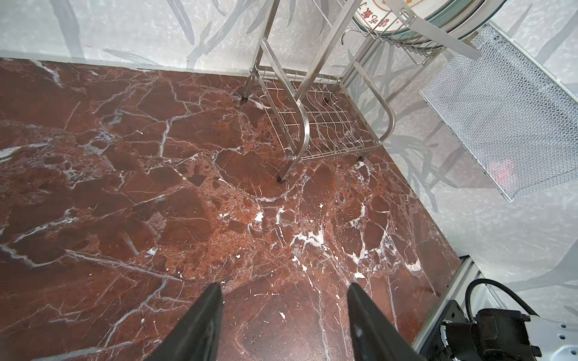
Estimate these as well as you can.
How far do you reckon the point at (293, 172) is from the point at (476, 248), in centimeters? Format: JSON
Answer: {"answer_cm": 64.1}
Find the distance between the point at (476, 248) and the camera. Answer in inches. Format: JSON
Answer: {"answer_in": 25.1}
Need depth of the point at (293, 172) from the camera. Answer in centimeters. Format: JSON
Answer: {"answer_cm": 48.4}
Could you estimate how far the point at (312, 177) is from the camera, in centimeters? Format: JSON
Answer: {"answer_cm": 50.6}
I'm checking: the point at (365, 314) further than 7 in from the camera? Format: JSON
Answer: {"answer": false}
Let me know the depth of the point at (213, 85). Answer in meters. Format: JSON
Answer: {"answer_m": 0.498}
